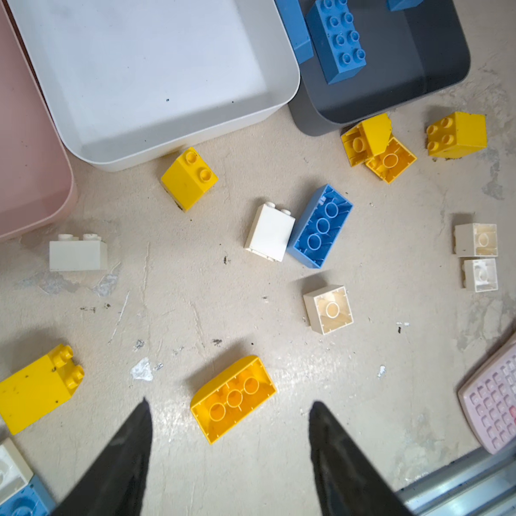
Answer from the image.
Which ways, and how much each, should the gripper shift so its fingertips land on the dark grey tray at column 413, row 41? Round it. The TCP reaches the dark grey tray after a tool-frame translation of 20cm right, 14cm up and 31cm forward.
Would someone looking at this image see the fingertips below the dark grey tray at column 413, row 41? Yes.
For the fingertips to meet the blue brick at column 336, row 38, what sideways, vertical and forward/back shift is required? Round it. Reaching the blue brick at column 336, row 38 means the fingers travel 10cm right, 13cm up and 25cm forward.
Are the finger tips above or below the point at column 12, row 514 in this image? In the image, the finger tips are above the point at column 12, row 514.
